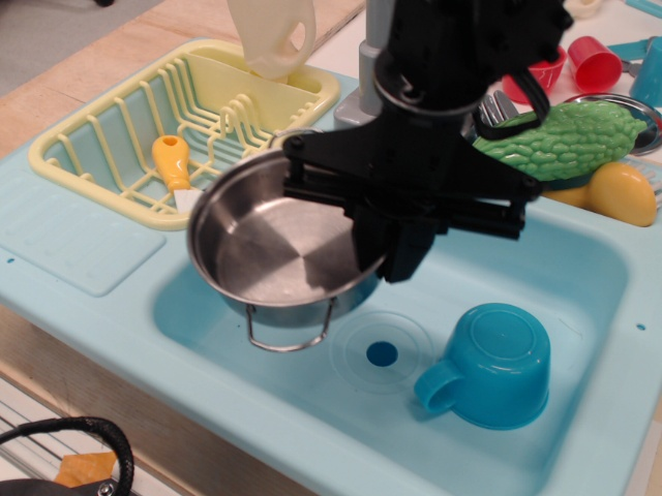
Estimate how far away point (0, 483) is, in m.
0.264
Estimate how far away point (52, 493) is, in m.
0.260
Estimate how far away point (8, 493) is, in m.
0.261
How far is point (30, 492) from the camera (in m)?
0.261
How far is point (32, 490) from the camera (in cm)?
26.2
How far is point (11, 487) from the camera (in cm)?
26.3
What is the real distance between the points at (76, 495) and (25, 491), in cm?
2.2
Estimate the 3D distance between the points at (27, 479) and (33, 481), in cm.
0.3
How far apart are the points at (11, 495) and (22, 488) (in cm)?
0.4
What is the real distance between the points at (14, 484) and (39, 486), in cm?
1.1
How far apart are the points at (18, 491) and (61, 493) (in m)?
0.019
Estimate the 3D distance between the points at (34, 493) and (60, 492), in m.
0.011
